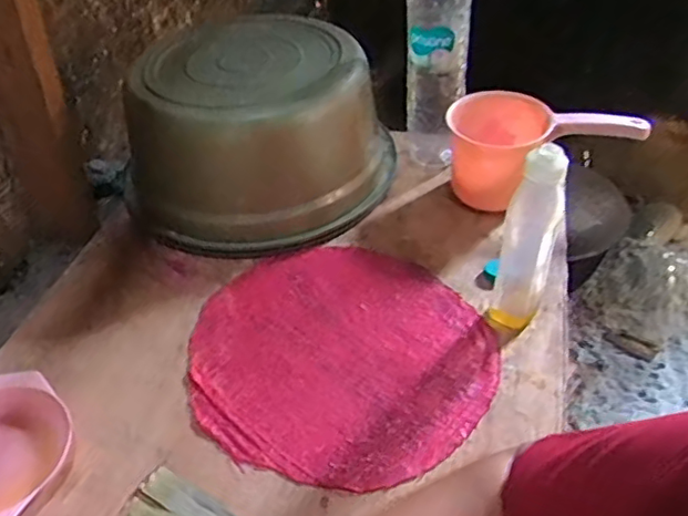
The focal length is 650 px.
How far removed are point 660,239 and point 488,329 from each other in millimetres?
1662

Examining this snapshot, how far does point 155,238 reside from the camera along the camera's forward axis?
896mm

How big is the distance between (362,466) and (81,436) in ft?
0.955

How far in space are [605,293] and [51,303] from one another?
5.556ft

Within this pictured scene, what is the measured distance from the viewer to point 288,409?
27.25 inches

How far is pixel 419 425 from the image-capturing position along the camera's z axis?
66.6 cm

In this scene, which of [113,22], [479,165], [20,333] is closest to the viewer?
[20,333]

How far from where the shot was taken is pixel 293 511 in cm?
60.7

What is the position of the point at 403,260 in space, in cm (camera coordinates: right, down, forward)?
(7.8, 0.4, 84.8)

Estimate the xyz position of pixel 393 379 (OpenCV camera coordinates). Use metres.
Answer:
(0.055, 0.133, 0.713)

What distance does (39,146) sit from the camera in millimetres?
930

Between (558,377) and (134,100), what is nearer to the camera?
(558,377)

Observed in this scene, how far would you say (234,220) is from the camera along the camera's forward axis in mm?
864

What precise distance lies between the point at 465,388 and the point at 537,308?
0.153m

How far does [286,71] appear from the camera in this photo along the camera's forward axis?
85.8 centimetres

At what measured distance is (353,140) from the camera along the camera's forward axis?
921mm

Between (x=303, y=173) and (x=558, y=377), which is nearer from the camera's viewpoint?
(x=558, y=377)

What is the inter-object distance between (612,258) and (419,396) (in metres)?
1.559

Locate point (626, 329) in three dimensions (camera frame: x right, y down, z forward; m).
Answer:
(0.864, 0.218, 1.986)

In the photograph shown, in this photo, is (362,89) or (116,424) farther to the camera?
(362,89)

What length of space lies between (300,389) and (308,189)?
29.5cm

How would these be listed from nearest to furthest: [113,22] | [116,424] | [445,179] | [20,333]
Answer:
[116,424] < [20,333] < [445,179] < [113,22]

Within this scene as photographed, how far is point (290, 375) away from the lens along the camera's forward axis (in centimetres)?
72.6
